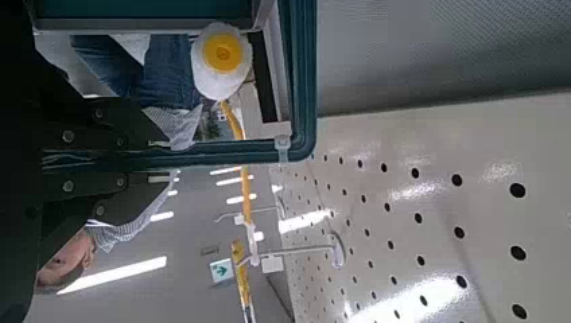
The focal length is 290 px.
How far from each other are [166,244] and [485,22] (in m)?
4.007

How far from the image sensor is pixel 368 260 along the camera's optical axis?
248 mm

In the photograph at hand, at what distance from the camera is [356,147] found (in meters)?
0.234

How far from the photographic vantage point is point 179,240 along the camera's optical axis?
145.16 inches

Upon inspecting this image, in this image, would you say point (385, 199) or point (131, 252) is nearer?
point (385, 199)

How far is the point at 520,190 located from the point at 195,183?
14.917 feet

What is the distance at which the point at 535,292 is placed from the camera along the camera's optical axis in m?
0.125

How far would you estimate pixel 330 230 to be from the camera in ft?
1.006

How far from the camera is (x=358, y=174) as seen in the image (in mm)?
237

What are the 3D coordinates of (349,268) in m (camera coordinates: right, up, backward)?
(0.060, -0.101, -0.284)

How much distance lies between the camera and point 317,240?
0.348 m

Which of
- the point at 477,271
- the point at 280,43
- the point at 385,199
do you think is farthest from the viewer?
the point at 280,43

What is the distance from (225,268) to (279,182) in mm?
3189

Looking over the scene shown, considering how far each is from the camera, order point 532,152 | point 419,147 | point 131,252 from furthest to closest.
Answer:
point 131,252 → point 419,147 → point 532,152

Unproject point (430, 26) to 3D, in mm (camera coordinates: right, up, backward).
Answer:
(89, 87, -181)

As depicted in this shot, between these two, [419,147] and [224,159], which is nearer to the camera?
[224,159]

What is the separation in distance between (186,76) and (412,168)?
3.792 feet

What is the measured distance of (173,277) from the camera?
3315 millimetres

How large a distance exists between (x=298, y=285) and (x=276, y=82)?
328mm

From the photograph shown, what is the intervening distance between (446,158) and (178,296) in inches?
140.18

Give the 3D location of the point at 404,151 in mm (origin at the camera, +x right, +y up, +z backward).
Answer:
(74, 9, -183)

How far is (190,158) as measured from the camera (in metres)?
0.123

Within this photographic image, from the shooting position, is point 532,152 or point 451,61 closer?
point 532,152
